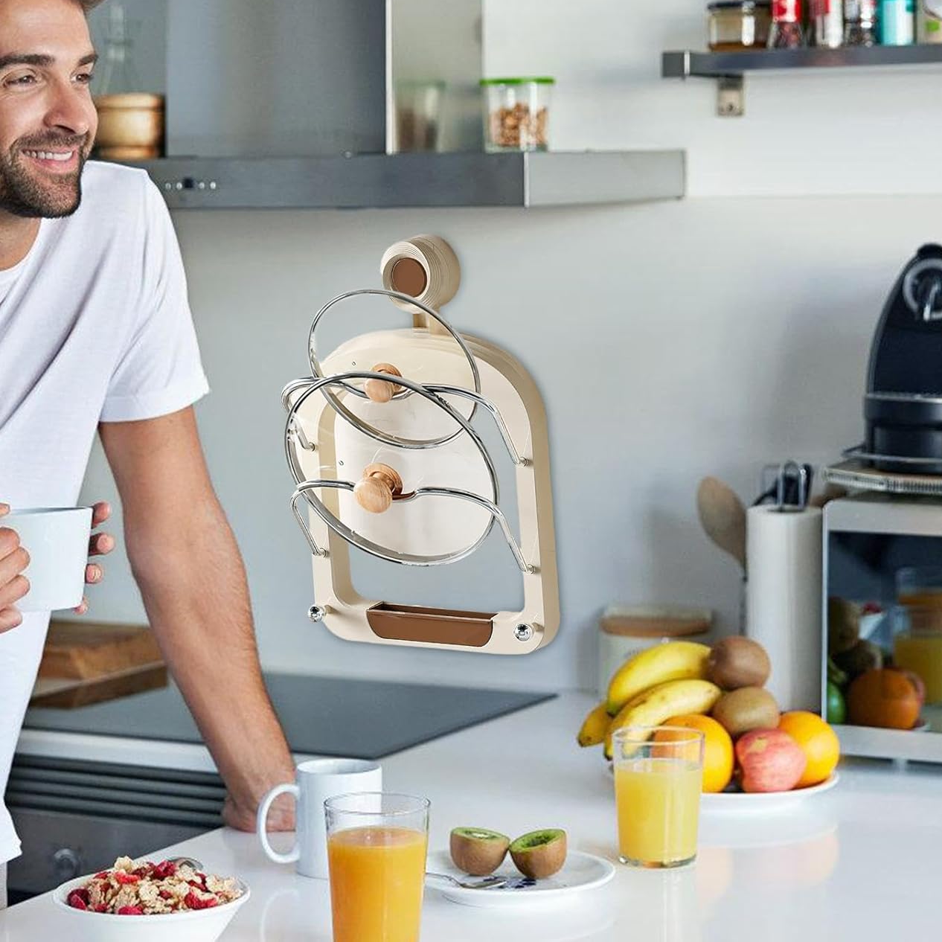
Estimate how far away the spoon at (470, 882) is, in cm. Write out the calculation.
Edge pixels: (425, 880), (506, 883)
True size across the view ≈ 7.9 cm
Size in the image = √((506 − 425)² + (883 − 880)²) = 81 px
Focal length ≈ 2870 px
Distance = focal length × true size ÷ size in the image = 2870 × 7.9 ÷ 81 = 279.9 cm
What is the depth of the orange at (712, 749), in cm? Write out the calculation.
Edge pixels: (681, 715), (725, 791)
True size across the view ≈ 9.5 cm
Size in the image = √((725 − 681)² + (791 − 715)²) = 88 px
Distance = focal length × true size ÷ size in the image = 2870 × 9.5 ÷ 88 = 309.8 cm
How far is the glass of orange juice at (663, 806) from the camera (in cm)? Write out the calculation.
Edge pixels: (657, 727), (657, 869)
True size across the view ≈ 14.3 cm
Size in the image = 869 − 727 = 142 px
Distance = focal length × true size ÷ size in the image = 2870 × 14.3 ÷ 142 = 289.0 cm
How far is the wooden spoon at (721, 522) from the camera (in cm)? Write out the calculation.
Edge pixels: (704, 477), (743, 568)
True size across the view ≈ 12.8 cm
Size in the image = √((743 − 704)² + (568 − 477)²) = 99 px
Distance = focal length × true size ÷ size in the image = 2870 × 12.8 ÷ 99 = 371.1 cm
